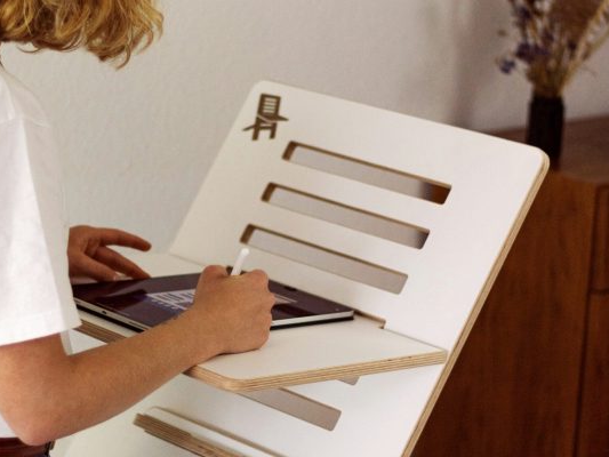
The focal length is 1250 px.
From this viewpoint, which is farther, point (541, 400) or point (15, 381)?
point (541, 400)

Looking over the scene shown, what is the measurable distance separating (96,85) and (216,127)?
31cm

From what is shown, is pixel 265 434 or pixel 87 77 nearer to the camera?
pixel 265 434

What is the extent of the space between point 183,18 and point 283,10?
10.3 inches

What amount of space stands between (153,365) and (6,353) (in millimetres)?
193

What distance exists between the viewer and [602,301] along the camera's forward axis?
262 cm

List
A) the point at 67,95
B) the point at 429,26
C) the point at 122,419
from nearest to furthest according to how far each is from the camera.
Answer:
the point at 122,419 < the point at 67,95 < the point at 429,26

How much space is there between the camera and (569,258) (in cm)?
264

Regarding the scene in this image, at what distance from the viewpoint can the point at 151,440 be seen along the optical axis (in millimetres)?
1835

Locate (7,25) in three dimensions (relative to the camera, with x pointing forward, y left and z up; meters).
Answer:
(1.22, 0.29, 0.20)

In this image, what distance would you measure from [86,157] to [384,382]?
1072 mm

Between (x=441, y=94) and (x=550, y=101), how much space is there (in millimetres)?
301

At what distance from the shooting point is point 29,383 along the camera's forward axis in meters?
1.17

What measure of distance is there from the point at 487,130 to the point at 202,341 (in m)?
1.88

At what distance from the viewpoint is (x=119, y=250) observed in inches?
100

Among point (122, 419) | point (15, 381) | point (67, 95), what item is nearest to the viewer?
point (15, 381)

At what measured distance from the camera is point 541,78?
9.32 feet

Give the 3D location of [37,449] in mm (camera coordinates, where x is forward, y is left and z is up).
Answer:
(1451, 310, -256)

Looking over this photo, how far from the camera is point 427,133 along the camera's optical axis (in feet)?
5.51

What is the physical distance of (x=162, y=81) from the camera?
98.9 inches

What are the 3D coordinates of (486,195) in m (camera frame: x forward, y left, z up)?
(1.58, -0.23, 0.04)

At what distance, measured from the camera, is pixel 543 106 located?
9.24 ft

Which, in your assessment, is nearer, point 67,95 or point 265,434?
point 265,434
